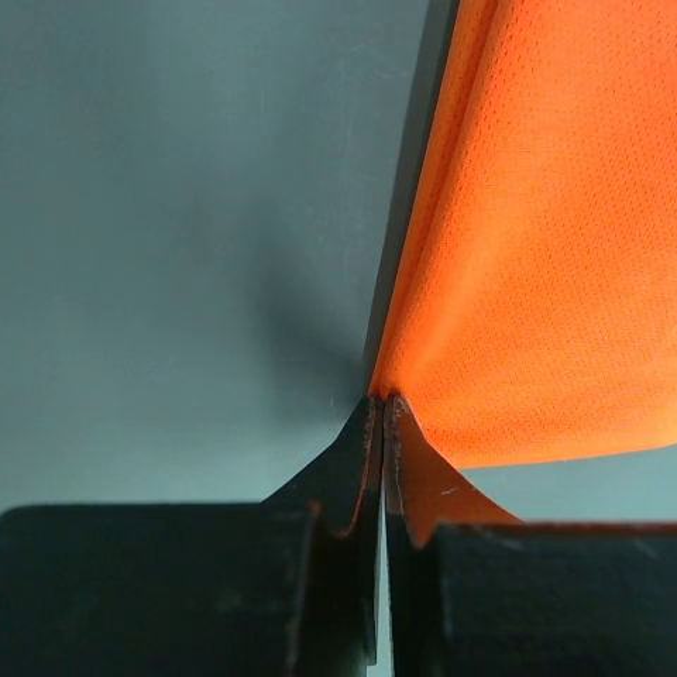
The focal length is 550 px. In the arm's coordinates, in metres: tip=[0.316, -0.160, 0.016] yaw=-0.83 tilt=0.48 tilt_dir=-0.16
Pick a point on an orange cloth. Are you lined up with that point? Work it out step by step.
Orange cloth: at (608, 292)
Where the gripper would land: (377, 401)
Offset right in the image ≈ 0.061 m
Offset up in the image ≈ 0.028 m
Image right, in the arm's axes = (cos(yaw), sin(yaw)) = (cos(-0.83), sin(-0.83)) = (0.675, -0.738)
Image up, in the arm's axes = (-sin(yaw), cos(yaw)) = (0.738, 0.675)
Move = offset right * image right + offset up * image up = 0.061 * (0.675, -0.738) + 0.028 * (0.738, 0.675) = (0.062, -0.026) m
New position = tip + move = (0.316, -0.160) + (0.062, -0.026) = (0.378, -0.186) m
Length of the move = sqrt(0.062^2 + (-0.026)^2) = 0.067 m
Lined up (within 0.02 m)? 0.067 >= 0.02, so no
